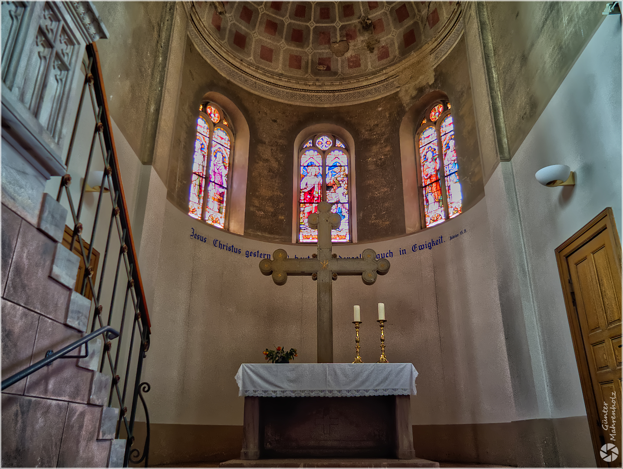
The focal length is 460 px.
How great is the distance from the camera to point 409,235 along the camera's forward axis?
873 centimetres

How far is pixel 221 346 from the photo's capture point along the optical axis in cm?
781

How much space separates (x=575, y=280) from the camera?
4.86 metres

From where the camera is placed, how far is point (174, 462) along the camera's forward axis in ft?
21.7

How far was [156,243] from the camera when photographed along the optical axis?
688 centimetres

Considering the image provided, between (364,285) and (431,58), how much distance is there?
15.7ft

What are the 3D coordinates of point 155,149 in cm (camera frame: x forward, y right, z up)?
(698, -236, 129)

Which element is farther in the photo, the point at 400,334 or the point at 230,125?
the point at 230,125

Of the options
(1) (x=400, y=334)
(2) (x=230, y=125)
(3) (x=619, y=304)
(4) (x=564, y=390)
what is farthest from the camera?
(2) (x=230, y=125)

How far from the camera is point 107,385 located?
279 cm

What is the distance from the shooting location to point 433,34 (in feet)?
30.8

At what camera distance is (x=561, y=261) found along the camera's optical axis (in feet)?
16.7

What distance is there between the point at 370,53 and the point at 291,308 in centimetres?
606

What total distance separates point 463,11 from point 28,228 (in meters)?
8.52

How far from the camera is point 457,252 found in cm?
782

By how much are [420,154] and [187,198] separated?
4.77m

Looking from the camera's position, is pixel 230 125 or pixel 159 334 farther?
pixel 230 125

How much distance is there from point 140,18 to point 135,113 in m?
1.46

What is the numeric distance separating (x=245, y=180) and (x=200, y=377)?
12.8 ft

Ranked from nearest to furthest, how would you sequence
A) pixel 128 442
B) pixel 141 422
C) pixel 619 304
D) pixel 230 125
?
pixel 128 442, pixel 619 304, pixel 141 422, pixel 230 125

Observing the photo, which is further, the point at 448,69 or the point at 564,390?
the point at 448,69

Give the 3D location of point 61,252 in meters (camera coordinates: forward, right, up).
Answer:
(2.39, -1.30, -0.09)

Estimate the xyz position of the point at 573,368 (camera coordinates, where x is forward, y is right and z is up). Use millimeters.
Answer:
(4855, 2757, -1404)
